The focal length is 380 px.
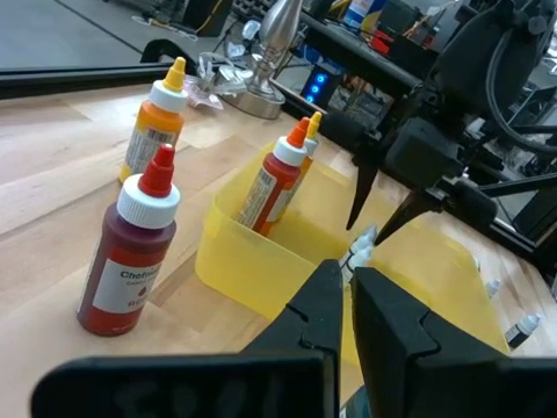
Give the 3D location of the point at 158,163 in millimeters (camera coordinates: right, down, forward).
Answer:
(-58, -22, 190)

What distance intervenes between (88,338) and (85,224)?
4.04 inches

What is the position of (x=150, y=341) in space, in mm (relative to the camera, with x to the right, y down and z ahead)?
(-80, 84, 245)

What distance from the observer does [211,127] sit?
1.815 ft

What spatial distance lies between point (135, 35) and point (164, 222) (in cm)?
388.7

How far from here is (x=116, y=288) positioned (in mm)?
213

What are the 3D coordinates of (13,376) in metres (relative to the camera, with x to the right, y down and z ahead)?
(-0.133, 0.085, 0.202)

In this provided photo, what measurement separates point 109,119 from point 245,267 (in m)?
0.270

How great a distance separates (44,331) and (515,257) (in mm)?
804

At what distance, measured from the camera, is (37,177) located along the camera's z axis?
32.1 centimetres

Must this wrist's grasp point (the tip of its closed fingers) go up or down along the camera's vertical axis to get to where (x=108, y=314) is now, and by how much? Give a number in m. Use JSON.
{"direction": "down", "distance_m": 0.040}

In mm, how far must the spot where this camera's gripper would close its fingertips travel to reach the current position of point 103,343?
186

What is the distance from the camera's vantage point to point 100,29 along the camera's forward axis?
328.6 centimetres

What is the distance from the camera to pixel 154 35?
3699 millimetres

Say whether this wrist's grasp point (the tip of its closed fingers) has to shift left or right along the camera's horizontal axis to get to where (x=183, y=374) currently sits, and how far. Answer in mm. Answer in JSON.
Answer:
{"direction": "left", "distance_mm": 30}

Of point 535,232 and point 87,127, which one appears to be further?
point 535,232

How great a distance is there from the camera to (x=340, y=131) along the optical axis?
33.3cm

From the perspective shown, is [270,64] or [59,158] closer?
[59,158]

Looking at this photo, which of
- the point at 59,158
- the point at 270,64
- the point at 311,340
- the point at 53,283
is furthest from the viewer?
the point at 270,64

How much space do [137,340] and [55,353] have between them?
4.3cm

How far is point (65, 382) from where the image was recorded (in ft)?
0.122

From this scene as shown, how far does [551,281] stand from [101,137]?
813 millimetres

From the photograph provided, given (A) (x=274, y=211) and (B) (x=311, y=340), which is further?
(A) (x=274, y=211)

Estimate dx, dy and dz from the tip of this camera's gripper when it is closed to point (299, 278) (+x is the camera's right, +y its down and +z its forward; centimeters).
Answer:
(-0.5, 2.9, 16.0)

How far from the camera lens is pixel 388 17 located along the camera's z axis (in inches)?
58.52

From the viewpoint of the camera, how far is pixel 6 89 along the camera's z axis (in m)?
0.384

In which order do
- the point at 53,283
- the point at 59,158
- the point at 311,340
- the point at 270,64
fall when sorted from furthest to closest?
the point at 270,64 > the point at 59,158 > the point at 53,283 > the point at 311,340
